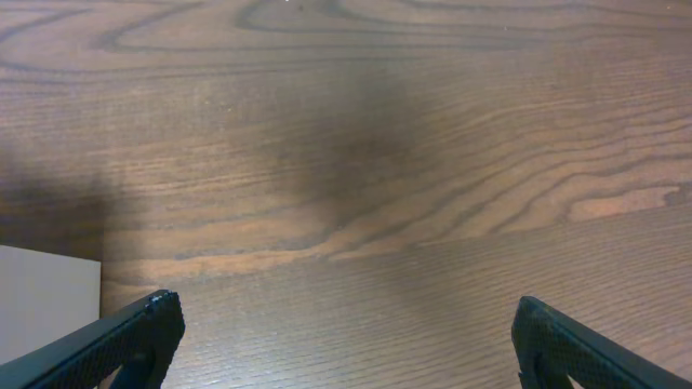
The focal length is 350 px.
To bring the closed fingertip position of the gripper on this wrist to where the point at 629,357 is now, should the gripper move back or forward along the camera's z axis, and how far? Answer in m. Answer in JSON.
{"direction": "back", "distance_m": 0.032}

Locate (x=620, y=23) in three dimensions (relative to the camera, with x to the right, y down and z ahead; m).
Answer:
(0.322, -0.197, 0.404)

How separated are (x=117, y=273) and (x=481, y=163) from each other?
33.1 centimetres

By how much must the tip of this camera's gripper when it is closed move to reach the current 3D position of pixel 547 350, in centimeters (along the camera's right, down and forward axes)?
(4.7, 0.1, -1.6)

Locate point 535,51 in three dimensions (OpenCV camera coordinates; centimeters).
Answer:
(21.2, -15.6, 38.2)

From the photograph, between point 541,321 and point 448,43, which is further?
point 448,43

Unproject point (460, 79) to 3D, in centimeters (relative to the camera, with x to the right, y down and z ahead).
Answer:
(12.1, -11.8, 36.2)

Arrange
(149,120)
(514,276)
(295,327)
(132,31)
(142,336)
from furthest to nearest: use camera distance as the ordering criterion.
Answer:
(132,31) → (149,120) → (514,276) → (295,327) → (142,336)

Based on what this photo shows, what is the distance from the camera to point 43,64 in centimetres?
33.2

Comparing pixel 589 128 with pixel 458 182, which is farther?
pixel 589 128

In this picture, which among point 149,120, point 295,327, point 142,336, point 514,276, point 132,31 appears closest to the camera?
point 142,336

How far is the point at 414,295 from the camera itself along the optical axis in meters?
0.29

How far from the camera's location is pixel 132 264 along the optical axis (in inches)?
11.13

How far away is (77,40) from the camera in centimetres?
34.2

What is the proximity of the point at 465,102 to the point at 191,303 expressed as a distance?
1.023ft

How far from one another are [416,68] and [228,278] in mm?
272

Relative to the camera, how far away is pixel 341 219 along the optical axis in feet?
1.00

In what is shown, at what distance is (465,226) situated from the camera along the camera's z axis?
12.29 inches

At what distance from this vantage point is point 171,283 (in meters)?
0.28

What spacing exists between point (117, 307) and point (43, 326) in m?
0.06

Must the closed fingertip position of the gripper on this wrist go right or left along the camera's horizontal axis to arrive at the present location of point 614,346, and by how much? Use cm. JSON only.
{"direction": "right", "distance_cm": 5.2}

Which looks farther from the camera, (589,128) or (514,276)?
(589,128)

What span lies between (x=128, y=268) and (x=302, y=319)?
147 mm

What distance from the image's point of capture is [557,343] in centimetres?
7.5

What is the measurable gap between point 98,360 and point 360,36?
0.37 meters

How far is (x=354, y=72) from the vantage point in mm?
354

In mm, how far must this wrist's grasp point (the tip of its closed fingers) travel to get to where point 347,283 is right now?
199
